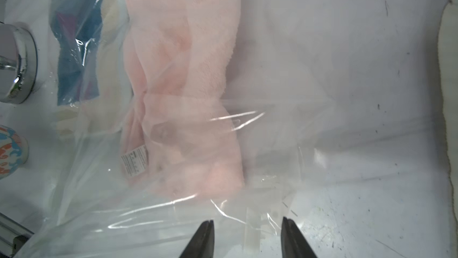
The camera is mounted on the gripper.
Quick one: lateral offset from the jaws to the pink towel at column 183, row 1, in centimetres? A rough figure will do. Number only. Positive means right.

-7

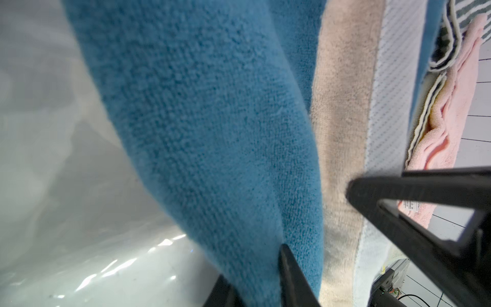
Quick one: lateral offset from the jaws to the pink towel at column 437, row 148, in centimetres? A rough figure will do. Number only. Positive means right.

+31

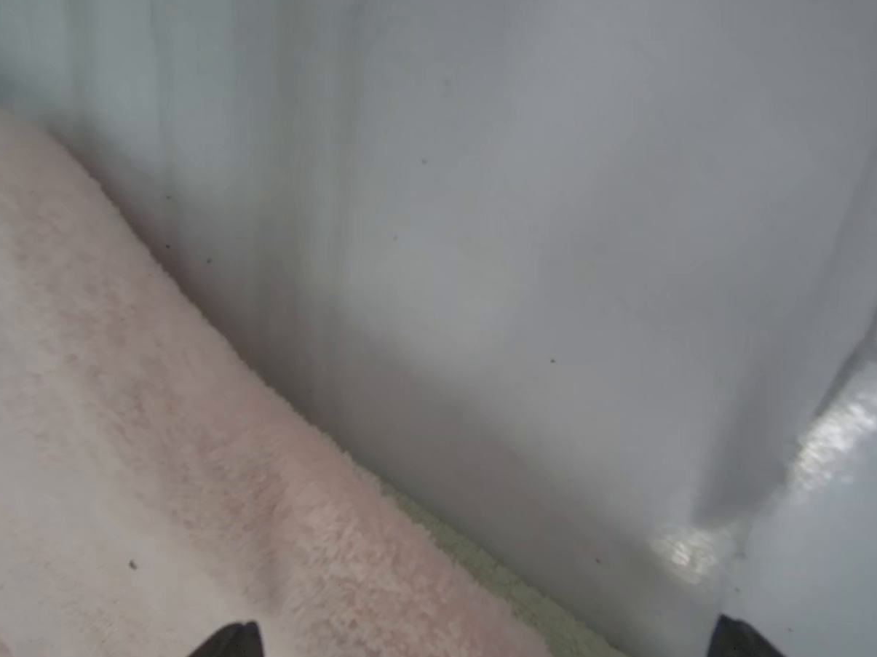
Quick one: lateral offset from the jaws to the pink towel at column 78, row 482, in centimetres? A rough figure will do. Number only. Count right as positive.

-11

